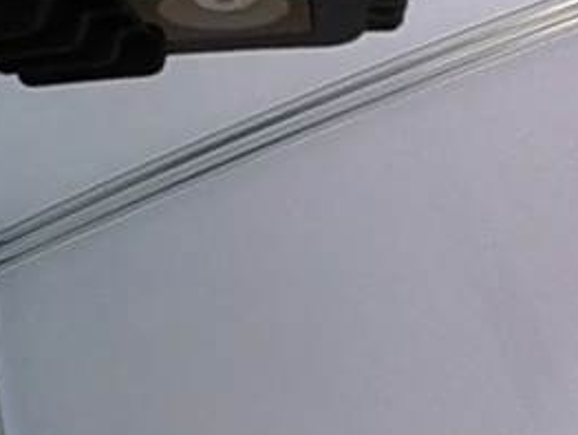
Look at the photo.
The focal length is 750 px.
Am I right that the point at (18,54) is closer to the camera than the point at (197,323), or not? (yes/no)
yes
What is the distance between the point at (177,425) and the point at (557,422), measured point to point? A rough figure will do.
348 mm
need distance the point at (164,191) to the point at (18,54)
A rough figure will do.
726 mm
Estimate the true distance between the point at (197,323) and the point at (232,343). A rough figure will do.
43 mm
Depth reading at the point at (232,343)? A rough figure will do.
709 mm
